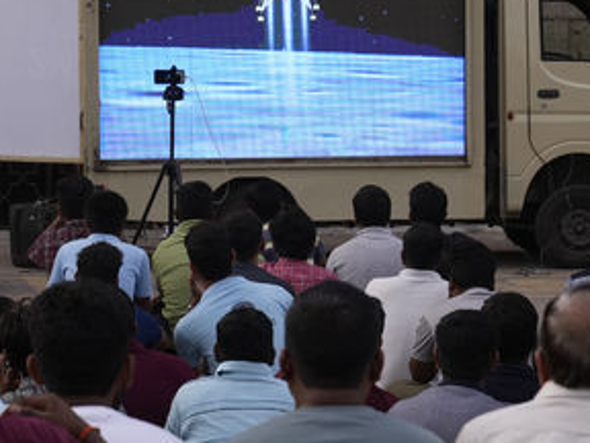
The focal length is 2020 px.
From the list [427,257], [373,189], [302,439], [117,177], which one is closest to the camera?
[302,439]

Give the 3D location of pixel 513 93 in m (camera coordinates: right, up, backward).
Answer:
(1.67, 0.98, -15.61)

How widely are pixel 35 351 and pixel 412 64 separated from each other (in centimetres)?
1079

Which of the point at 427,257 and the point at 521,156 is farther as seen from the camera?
the point at 521,156

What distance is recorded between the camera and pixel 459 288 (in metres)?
7.97

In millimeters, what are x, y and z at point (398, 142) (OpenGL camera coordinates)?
(781, 597, -15351)

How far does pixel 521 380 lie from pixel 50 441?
2494 millimetres

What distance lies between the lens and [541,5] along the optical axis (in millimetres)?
15790

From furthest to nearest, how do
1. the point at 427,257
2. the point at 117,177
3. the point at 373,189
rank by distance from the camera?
1. the point at 117,177
2. the point at 373,189
3. the point at 427,257

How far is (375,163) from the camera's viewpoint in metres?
15.3

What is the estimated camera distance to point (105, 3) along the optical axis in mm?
14973

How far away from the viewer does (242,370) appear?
233 inches

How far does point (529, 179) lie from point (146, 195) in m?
2.98

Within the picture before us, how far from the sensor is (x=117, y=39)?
1499 cm

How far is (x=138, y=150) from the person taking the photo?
15034 mm

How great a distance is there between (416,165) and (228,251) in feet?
24.5

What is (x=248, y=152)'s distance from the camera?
49.6ft

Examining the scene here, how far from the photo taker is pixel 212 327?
7712 millimetres

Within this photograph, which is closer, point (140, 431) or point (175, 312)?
point (140, 431)

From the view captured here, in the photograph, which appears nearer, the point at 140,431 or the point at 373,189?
the point at 140,431

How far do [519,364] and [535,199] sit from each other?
9.43 metres

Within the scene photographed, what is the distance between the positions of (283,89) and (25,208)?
2.18 m

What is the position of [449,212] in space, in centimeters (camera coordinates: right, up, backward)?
(117, 7, -1537)
